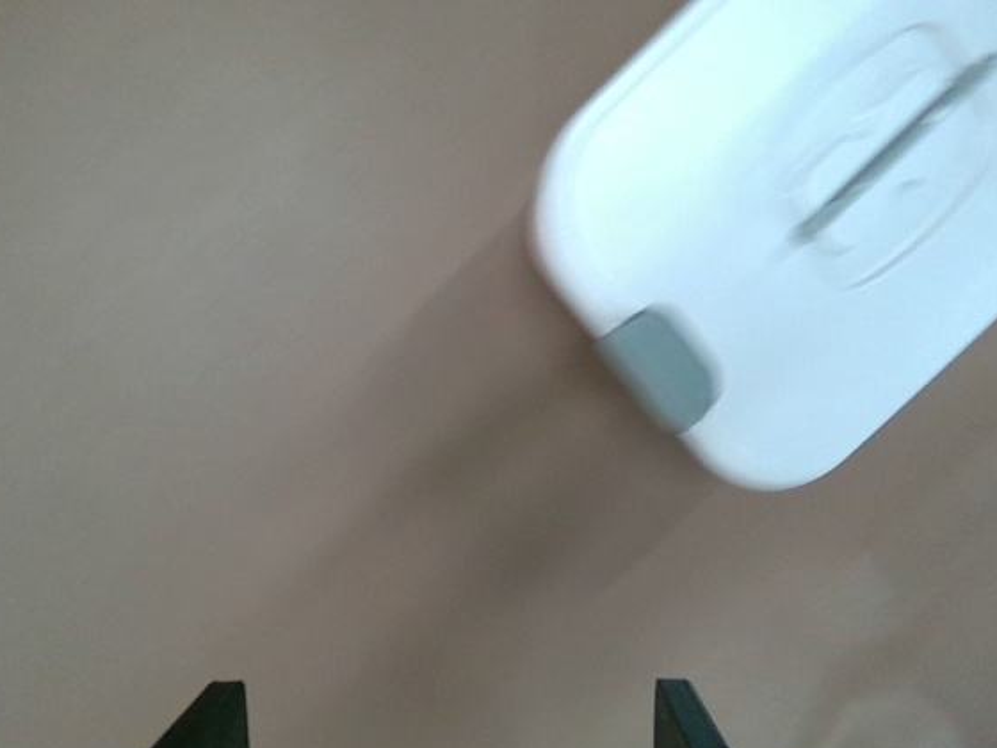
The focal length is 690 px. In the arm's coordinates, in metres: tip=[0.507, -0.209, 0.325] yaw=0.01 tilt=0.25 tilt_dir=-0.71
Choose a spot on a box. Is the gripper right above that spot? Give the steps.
Box: pixel (793, 234)
Going straight down, the gripper lands at: (388, 411)
Offset right in the picture ≈ 0.199 m
Offset up in the picture ≈ 0.109 m
Picture right, in the arm's axes = (cos(yaw), sin(yaw)) = (cos(0.01), sin(0.01)) = (1.000, 0.010)
Picture up, in the arm's axes = (-sin(yaw), cos(yaw)) = (-0.010, 1.000)
Move = offset right × picture right + offset up × picture up = 0.199 × (1.000, 0.010) + 0.109 × (-0.010, 1.000) = (0.198, 0.111) m
Goal = tip + move = (0.507, -0.209) + (0.198, 0.111) = (0.705, -0.098) m
Length of the move = √(0.198² + 0.111²) = 0.227 m
Lined up (within 0.02 m)? 0.227 ≥ 0.02, so no
